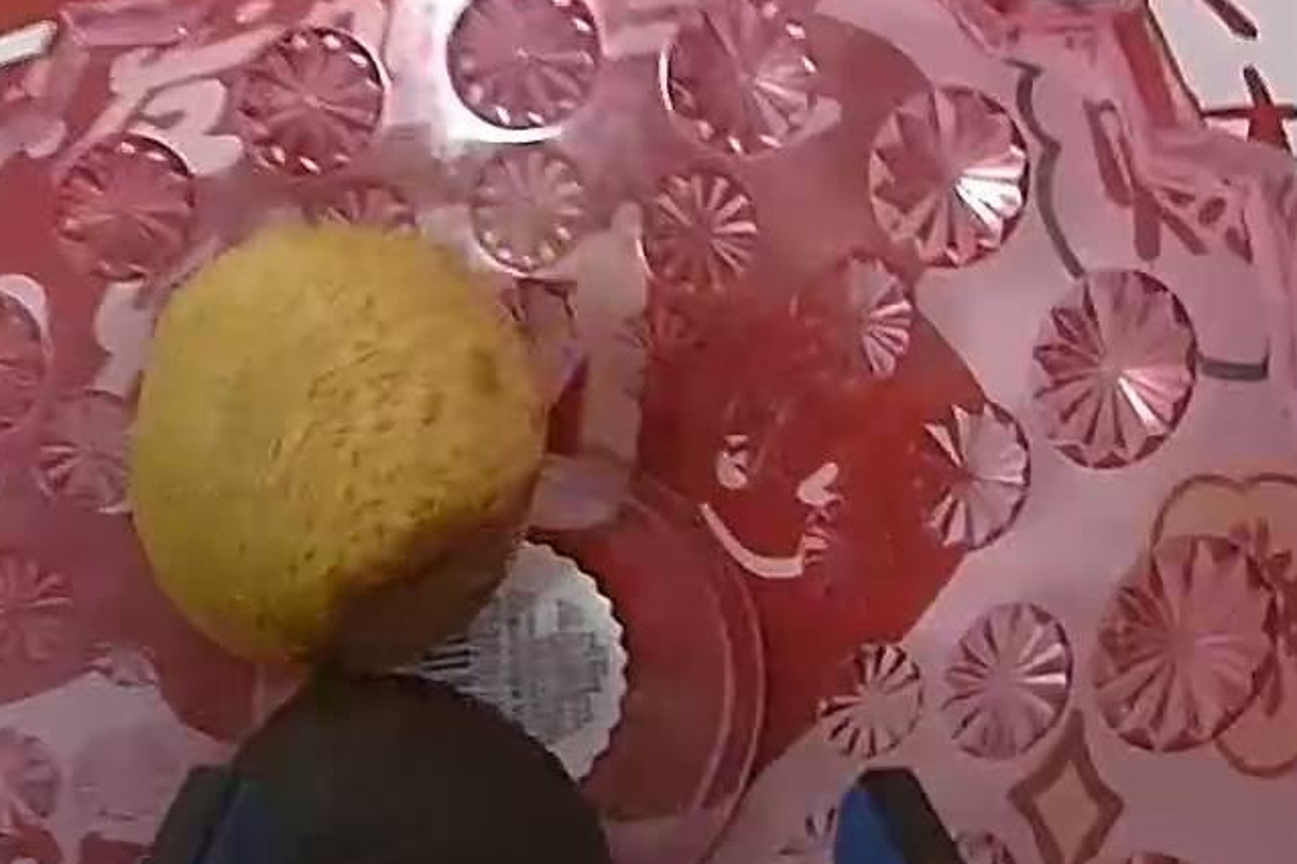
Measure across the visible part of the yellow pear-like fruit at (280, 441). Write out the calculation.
Actual size ≈ 6.2 cm
Opposite edges: (131, 436), (543, 451)
Size in pixels = √((543 - 131)² + (451 - 436)²) = 412 px
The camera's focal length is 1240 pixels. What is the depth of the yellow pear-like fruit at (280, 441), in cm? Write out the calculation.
Distance = focal length × actual size / size in pixels = 1240 × 6.2 / 412 = 18.7 cm
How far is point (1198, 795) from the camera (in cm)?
13.3
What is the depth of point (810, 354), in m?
0.214
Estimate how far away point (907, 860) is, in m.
0.093
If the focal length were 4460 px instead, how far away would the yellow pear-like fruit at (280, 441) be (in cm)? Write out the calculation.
Distance = focal length × actual size / size in pixels = 4460 × 6.2 / 412 = 67.1 cm
